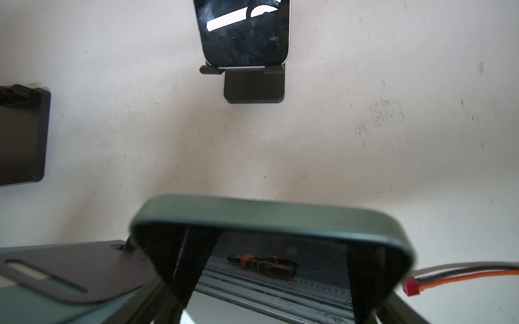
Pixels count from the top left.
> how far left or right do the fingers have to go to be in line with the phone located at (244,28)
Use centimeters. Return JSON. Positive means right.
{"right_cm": -1.7}
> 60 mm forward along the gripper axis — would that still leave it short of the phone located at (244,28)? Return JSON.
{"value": true}
